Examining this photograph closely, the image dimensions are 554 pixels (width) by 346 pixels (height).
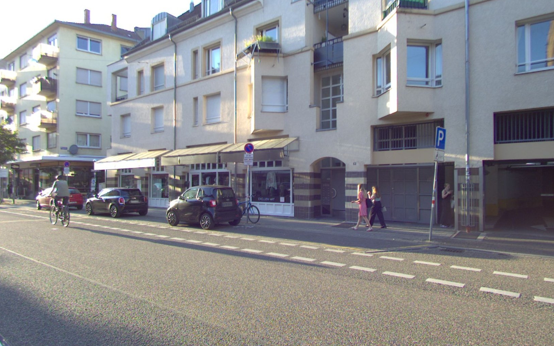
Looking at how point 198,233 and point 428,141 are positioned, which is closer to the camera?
point 198,233

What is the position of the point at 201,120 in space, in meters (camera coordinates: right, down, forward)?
(-4.29, -2.93, 19.22)

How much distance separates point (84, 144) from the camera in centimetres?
3269

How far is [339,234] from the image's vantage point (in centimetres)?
1109

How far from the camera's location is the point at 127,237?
981 cm

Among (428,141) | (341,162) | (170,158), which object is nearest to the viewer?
(428,141)

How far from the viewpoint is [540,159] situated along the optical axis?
418 inches

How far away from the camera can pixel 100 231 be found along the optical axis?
11111 millimetres

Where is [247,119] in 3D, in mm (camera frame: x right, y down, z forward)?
(-1508, -2658, 17179)

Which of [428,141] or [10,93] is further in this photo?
[10,93]

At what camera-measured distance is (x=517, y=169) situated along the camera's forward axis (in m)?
19.3

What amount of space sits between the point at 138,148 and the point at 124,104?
12.2 ft

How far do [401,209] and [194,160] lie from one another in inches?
401

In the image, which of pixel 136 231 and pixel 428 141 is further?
pixel 428 141

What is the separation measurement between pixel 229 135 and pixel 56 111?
2299 centimetres

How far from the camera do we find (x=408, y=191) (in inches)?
545

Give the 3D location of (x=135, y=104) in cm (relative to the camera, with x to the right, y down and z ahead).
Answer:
(-986, -468, 2338)

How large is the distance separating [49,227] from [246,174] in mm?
8821

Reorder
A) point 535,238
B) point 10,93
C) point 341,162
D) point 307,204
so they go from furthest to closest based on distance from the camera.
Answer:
point 10,93 > point 341,162 > point 307,204 > point 535,238

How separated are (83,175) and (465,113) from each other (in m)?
38.2

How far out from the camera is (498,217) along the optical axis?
14434mm

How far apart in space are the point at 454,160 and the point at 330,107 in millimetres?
7070

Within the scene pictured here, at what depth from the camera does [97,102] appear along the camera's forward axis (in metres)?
33.2
